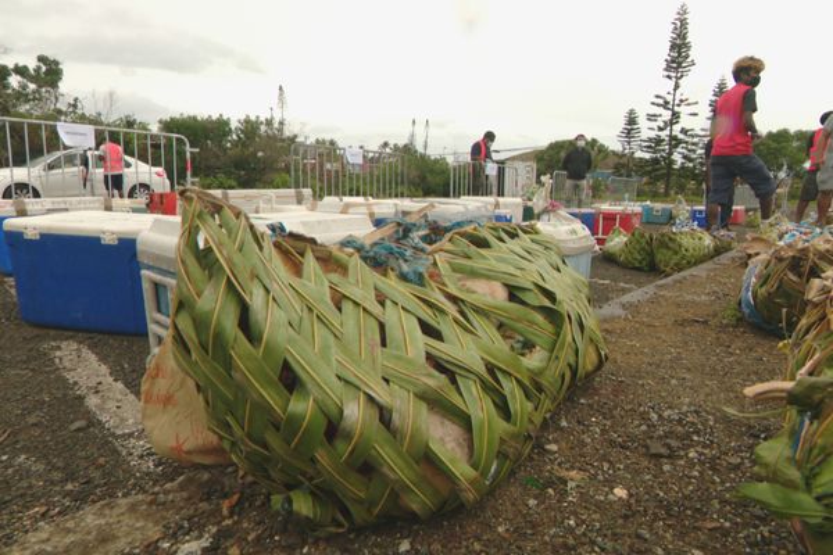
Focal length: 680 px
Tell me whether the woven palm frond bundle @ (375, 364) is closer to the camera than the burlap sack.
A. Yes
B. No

A

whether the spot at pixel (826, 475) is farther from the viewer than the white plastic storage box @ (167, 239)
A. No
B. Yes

A

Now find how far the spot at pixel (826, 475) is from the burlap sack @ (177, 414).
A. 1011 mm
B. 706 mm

A

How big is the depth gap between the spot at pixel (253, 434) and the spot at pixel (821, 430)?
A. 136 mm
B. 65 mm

A

